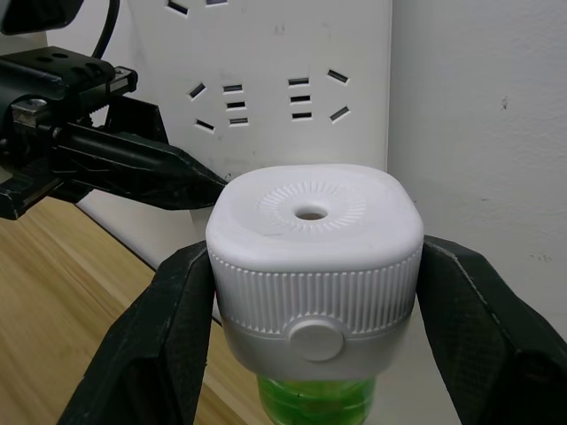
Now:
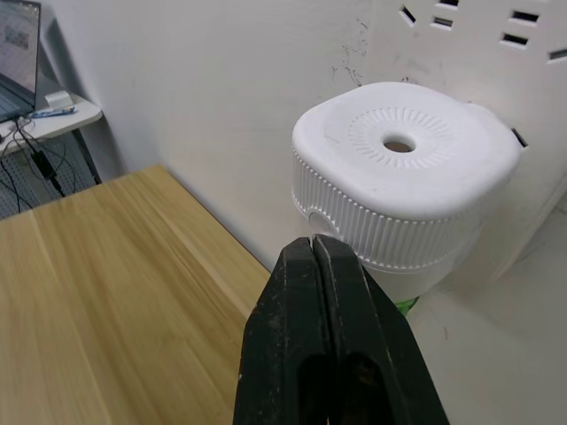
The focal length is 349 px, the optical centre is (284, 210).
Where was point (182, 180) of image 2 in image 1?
hidden
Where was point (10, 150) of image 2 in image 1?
out of view
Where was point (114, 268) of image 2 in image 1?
[3, 297]
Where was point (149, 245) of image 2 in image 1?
[41, 268]
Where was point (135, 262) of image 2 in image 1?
[26, 287]
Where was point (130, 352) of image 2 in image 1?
[27, 378]
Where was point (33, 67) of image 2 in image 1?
out of view
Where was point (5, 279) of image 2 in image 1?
out of view
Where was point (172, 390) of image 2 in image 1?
hidden
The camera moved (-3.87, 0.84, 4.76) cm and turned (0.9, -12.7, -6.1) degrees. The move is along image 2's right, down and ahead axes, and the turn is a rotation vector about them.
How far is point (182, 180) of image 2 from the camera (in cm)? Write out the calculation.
Same point in image 1: hidden, so can't triangulate
Depth ~ 55.4 cm
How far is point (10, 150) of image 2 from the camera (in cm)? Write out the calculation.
Same point in image 1: out of view, so can't triangulate
Depth ~ 74.8 cm
